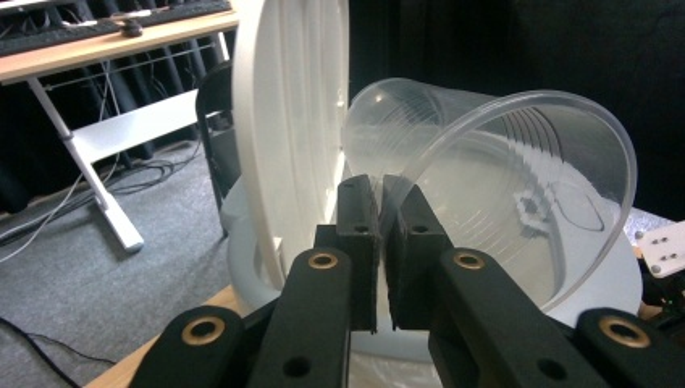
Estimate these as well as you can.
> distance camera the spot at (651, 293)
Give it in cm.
34.9 cm
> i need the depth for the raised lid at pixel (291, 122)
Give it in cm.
15.8 cm
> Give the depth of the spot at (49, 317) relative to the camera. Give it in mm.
1180 mm
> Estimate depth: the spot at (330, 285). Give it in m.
0.066 m
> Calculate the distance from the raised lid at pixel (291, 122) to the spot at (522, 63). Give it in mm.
1309 mm
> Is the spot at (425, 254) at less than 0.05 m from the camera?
No
